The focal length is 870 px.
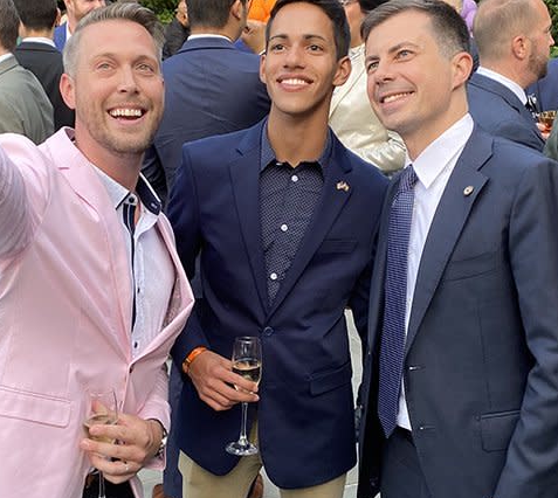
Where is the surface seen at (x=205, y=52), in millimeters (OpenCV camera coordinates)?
(-348, -930, 4061)

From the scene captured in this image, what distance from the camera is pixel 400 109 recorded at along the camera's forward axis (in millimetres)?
2243

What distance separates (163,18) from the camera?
647 inches

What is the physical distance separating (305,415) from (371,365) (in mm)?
387

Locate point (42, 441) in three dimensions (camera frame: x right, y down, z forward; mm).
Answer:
(-504, 409, 1861)

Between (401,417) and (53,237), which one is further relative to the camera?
(401,417)

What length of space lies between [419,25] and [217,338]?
3.73 feet

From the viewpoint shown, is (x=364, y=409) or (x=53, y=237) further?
(x=364, y=409)

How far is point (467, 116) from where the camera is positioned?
2.30m

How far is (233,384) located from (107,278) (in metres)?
0.73

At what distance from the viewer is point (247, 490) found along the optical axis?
2890 mm

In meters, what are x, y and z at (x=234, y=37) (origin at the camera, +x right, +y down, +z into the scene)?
(-0.22, -1.03, 4.21)

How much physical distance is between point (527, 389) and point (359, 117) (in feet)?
8.12

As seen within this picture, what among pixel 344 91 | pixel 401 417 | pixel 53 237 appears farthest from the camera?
pixel 344 91

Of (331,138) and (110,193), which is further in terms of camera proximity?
(331,138)

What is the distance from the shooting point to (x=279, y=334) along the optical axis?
2.65m

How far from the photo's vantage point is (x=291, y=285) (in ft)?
8.60

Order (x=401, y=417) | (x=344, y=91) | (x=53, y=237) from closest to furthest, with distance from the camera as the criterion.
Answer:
(x=53, y=237), (x=401, y=417), (x=344, y=91)

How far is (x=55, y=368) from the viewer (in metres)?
1.87

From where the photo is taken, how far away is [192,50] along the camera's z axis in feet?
13.4

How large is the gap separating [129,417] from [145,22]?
3.29 feet

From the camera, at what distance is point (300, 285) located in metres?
2.63

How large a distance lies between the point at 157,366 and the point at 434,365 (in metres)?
0.68
